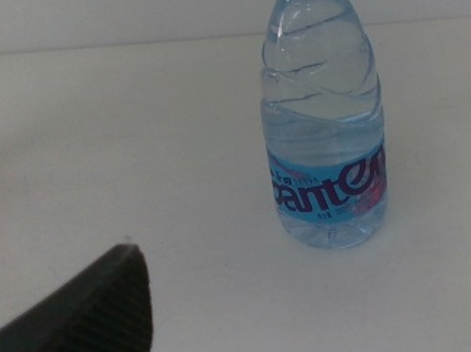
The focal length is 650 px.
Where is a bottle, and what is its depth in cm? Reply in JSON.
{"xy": [321, 85], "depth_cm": 31.6}
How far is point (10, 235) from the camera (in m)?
0.401
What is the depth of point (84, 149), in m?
0.479
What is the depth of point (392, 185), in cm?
41.3
